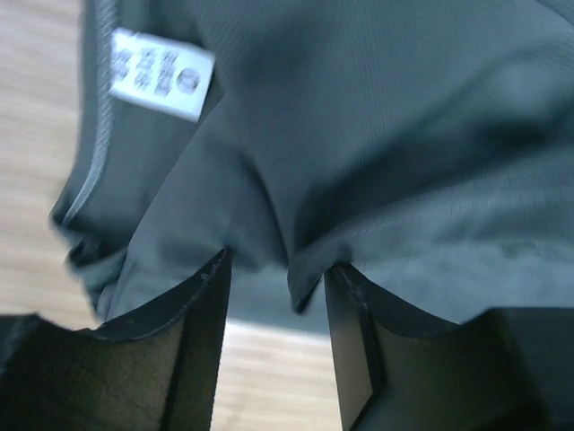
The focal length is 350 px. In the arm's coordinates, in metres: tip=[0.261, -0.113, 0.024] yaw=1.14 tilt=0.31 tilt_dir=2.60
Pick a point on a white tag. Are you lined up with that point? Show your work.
White tag: at (162, 75)
Where the gripper would land: (279, 249)
Offset right in the picture ≈ -0.038 m
Offset up in the picture ≈ 0.073 m
Picture right, in the arm's axes = (cos(yaw), sin(yaw)) = (cos(1.14), sin(1.14)) = (0.418, 0.909)
Picture up, in the arm's axes = (-sin(yaw), cos(yaw)) = (-0.909, 0.418)
Move = offset right * picture right + offset up * picture up = -0.038 * (0.418, 0.909) + 0.073 * (-0.909, 0.418) = (-0.082, -0.004) m
New position = tip + move = (0.261, -0.113) + (-0.082, -0.004) = (0.179, -0.117) m
Length of the move = sqrt((-0.082)^2 + (-0.004)^2) = 0.082 m
Lined up (within 0.02 m)? 0.082 >= 0.02, so no
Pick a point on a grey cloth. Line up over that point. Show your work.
Grey cloth: at (389, 136)
Where the gripper would land: (279, 249)
Offset right in the picture ≈ 0.041 m
Offset up in the picture ≈ 0.051 m
Picture right, in the arm's axes = (cos(yaw), sin(yaw)) = (cos(1.14), sin(1.14)) = (0.418, 0.909)
Picture up, in the arm's axes = (-sin(yaw), cos(yaw)) = (-0.909, 0.418)
Move = offset right * picture right + offset up * picture up = 0.041 * (0.418, 0.909) + 0.051 * (-0.909, 0.418) = (-0.029, 0.059) m
New position = tip + move = (0.261, -0.113) + (-0.029, 0.059) = (0.232, -0.054) m
Length of the move = sqrt((-0.029)^2 + 0.059^2) = 0.066 m
Lined up before the move (within 0.02 m)? 0.066 >= 0.02, so no
